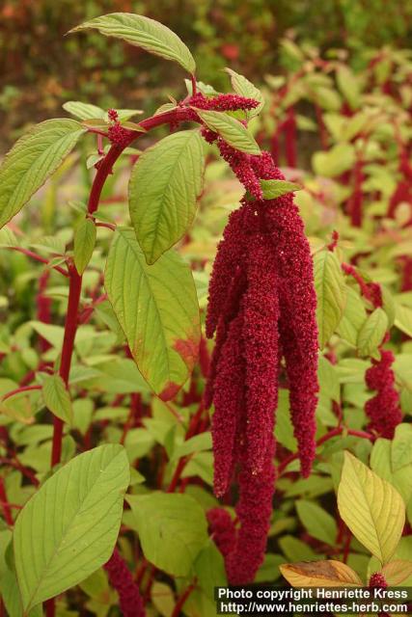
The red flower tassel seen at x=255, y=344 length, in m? 0.301 metres
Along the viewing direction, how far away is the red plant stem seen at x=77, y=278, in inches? 29.5 inches
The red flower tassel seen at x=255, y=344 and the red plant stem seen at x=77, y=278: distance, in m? 0.167 metres
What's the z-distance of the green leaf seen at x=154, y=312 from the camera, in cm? 68.7 centimetres
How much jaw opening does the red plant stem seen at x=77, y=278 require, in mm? 12 millimetres
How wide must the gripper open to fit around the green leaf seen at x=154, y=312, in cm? 5.6 centimetres
